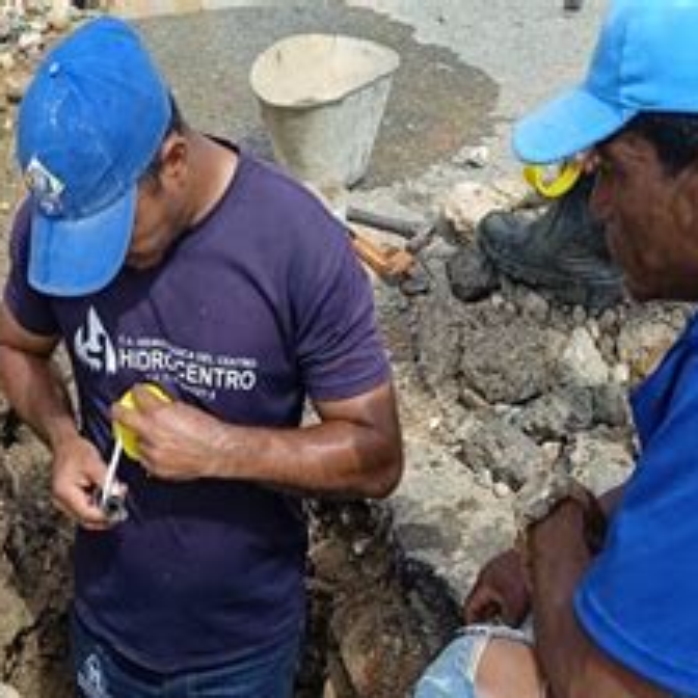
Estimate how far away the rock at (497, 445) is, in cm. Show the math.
Edge pixels: (462, 423), (541, 472)
Real size across the line of sight ~ 27.5 cm
Apparent size = sqrt((541 - 462)**2 + (472 - 423)**2) = 93 px
Focal length ~ 1460 px
Depth = focal length * real size / apparent size = 1460 * 27.5 / 93 = 431.7 cm
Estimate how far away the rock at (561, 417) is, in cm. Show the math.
Edge pixels: (523, 430), (592, 395)
Real size across the line of sight ~ 23.7 cm
Apparent size = sqrt((592 - 523)**2 + (430 - 395)**2) = 77 px
Depth = focal length * real size / apparent size = 1460 * 23.7 / 77 = 449.4 cm
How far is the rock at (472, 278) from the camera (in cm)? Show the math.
Edge pixels: (472, 248), (472, 302)
Real size across the line of sight ~ 17.9 cm
Apparent size = 302 - 248 = 54 px
Depth = focal length * real size / apparent size = 1460 * 17.9 / 54 = 484.0 cm
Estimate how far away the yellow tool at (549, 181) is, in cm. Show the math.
Edge pixels: (523, 179), (583, 172)
Real size across the line of sight ~ 17.0 cm
Apparent size = sqrt((583 - 523)**2 + (179 - 172)**2) = 60 px
Depth = focal length * real size / apparent size = 1460 * 17.0 / 60 = 413.7 cm
